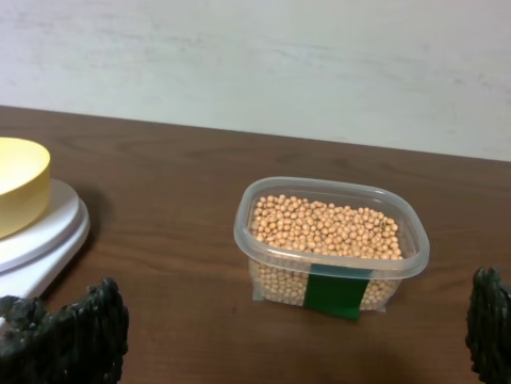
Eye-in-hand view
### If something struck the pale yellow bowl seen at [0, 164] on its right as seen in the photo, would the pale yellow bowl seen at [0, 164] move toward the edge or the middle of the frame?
The edge

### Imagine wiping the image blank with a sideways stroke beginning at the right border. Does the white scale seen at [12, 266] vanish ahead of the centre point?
No

